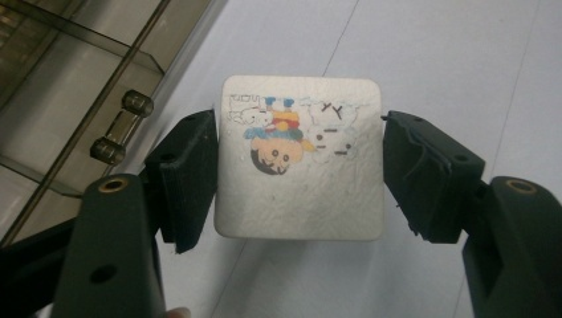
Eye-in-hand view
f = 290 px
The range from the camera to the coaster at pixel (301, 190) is 10.3cm.
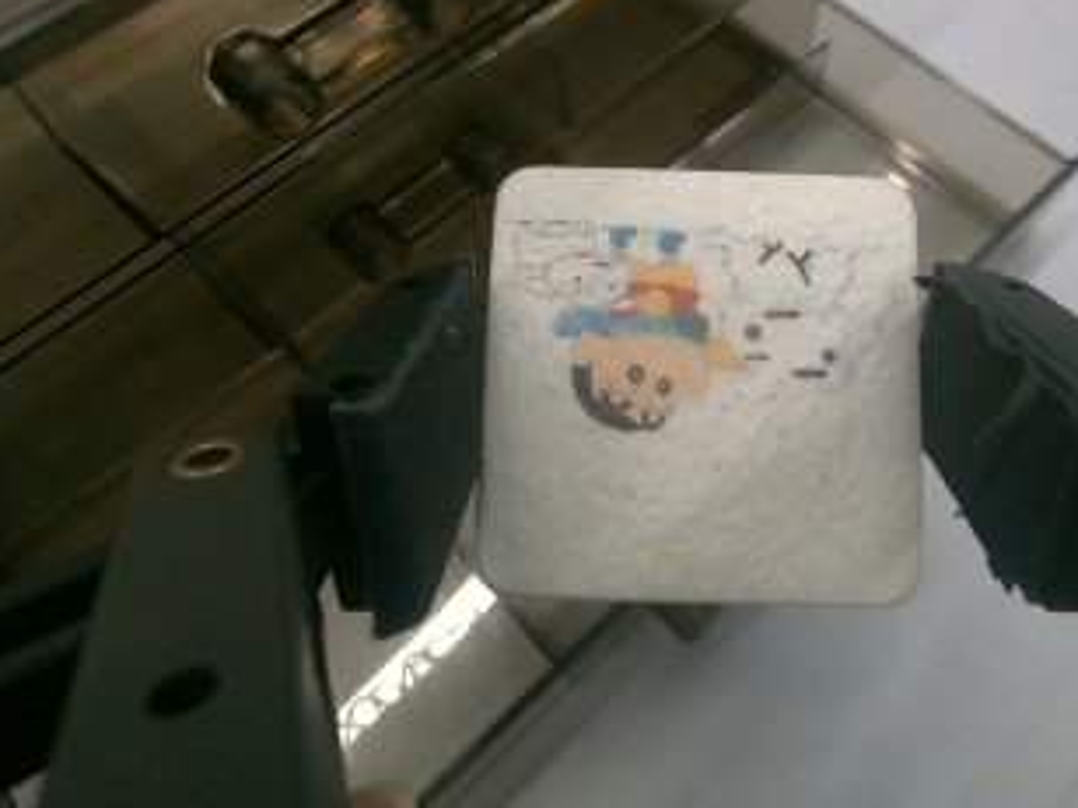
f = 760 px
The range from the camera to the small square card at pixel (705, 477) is 10.4cm.
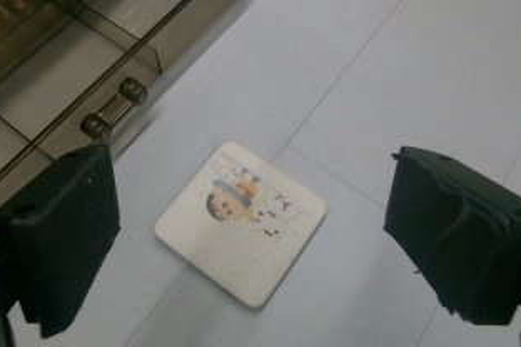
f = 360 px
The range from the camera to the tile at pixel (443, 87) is 18.6cm.
